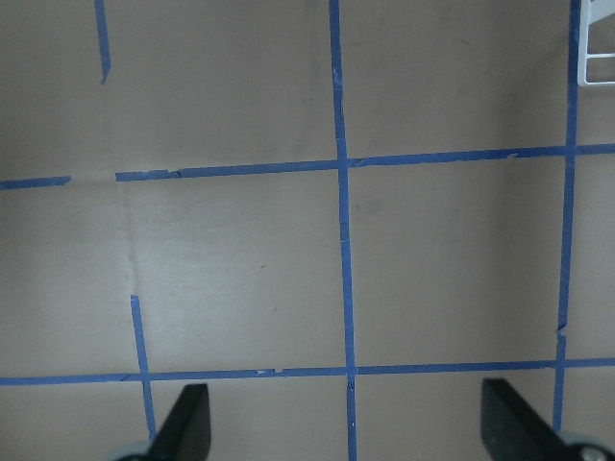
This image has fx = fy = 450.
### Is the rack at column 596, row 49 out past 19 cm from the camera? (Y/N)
Y.

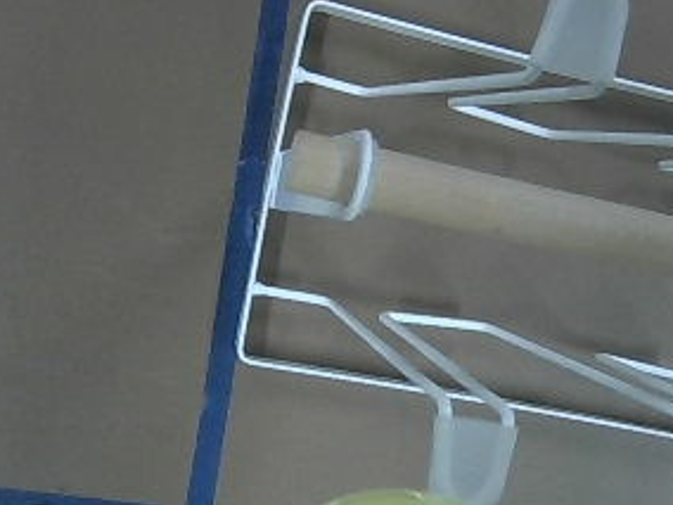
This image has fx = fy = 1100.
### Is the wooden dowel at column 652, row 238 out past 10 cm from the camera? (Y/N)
Y.

